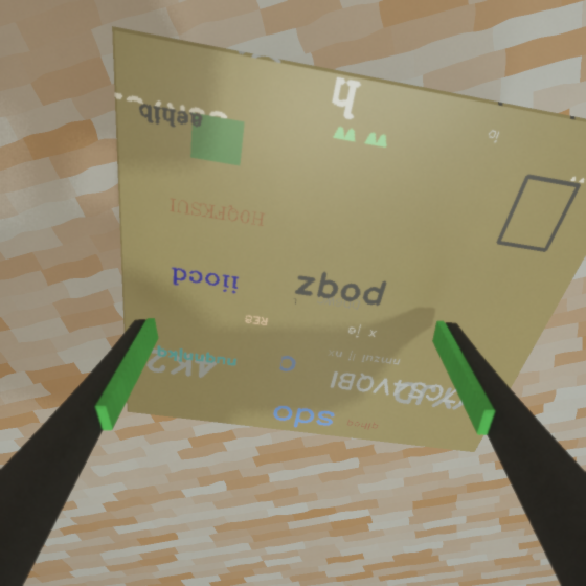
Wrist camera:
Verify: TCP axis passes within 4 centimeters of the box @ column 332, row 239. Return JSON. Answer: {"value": true}
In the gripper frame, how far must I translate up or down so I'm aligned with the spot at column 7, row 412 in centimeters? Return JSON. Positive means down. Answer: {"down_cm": 13.3}
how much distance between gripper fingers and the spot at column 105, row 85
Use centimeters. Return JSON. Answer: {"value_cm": 14.2}
